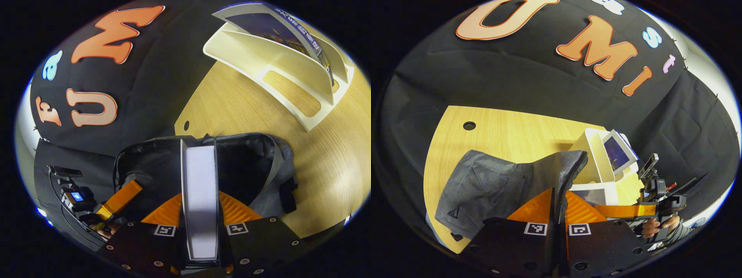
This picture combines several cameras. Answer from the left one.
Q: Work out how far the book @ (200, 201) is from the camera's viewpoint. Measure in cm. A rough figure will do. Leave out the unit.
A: 11
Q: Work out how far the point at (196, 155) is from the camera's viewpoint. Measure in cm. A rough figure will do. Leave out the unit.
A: 13
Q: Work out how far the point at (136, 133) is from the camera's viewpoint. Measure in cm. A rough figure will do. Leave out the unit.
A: 79
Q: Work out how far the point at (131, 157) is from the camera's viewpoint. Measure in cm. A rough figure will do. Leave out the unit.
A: 18
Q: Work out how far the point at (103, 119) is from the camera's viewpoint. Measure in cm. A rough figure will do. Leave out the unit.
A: 60
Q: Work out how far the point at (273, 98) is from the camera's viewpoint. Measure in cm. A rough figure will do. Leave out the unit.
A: 23
